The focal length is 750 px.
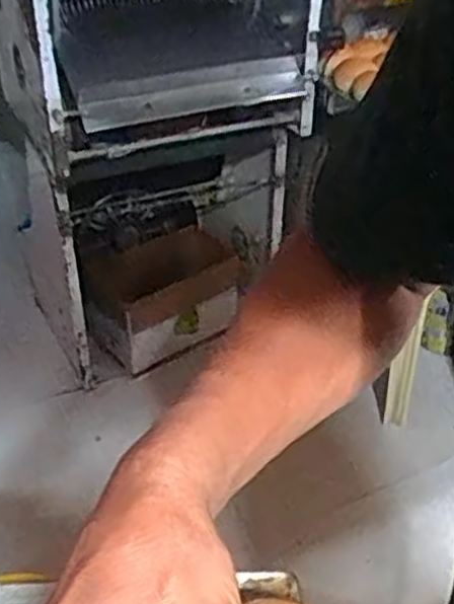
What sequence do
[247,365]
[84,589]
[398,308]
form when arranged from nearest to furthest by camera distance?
[84,589]
[247,365]
[398,308]

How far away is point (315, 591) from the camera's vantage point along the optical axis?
139.9 cm

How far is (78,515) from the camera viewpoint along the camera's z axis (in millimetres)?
1583

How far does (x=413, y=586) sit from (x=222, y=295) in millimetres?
798

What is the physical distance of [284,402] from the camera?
34.5cm

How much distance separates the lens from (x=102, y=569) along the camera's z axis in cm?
25.6

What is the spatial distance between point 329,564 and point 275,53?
97.7 centimetres

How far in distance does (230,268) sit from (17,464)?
67.6 cm

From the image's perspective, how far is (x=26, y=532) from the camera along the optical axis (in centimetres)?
154.2

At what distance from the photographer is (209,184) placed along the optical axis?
183.2 cm

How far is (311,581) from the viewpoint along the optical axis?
4.596ft

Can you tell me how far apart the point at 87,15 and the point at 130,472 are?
122.7 centimetres

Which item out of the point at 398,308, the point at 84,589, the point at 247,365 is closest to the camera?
the point at 84,589

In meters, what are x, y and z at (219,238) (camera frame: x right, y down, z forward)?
(-0.018, -0.162, 1.933)

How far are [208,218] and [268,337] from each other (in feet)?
5.170

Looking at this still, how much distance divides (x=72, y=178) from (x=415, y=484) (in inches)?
35.76

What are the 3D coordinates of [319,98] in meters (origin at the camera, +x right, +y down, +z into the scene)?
(0.181, -0.394, 1.457)

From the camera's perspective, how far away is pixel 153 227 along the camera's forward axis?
1831mm

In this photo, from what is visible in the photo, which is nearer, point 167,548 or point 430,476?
point 167,548

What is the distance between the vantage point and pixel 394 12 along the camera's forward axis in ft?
4.870

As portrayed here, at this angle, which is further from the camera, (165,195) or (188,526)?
(165,195)

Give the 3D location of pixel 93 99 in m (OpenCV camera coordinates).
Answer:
(-0.228, -0.347, 1.305)

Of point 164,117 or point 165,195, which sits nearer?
point 164,117
